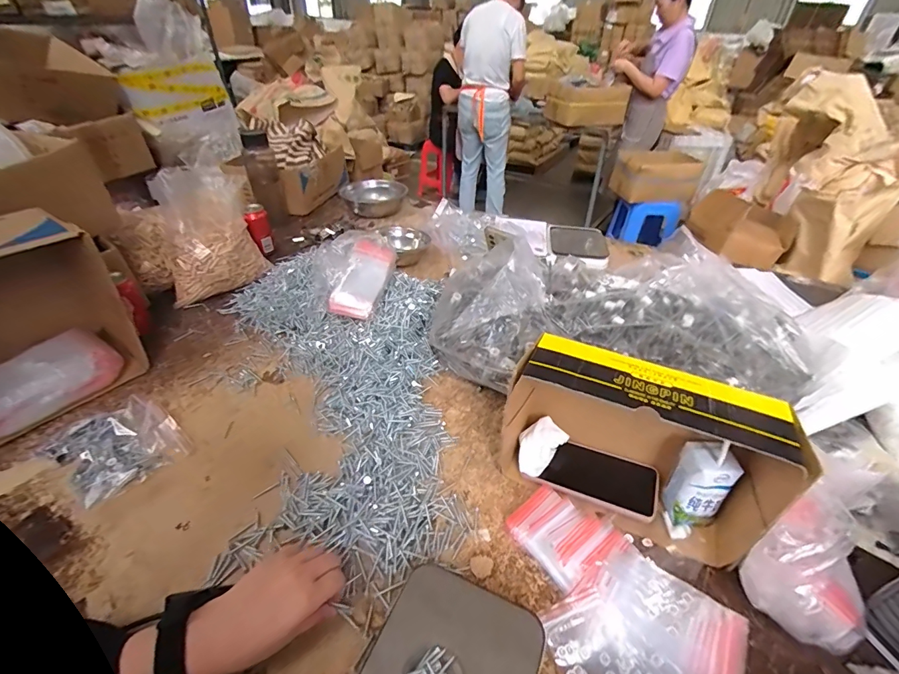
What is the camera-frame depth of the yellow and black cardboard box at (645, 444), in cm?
48.7
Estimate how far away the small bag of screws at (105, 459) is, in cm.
55.1
